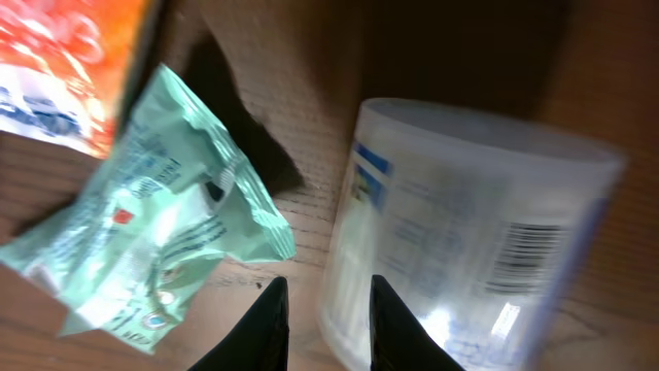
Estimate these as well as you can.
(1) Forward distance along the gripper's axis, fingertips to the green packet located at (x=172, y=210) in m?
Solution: 0.034 metres
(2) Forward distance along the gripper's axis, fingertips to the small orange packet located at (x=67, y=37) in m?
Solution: 0.035 metres
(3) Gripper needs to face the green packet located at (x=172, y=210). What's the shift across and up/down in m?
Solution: left: 0.056 metres, then up: 0.012 metres
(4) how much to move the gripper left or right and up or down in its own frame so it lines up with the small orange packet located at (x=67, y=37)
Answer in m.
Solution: left: 0.077 metres, then up: 0.070 metres
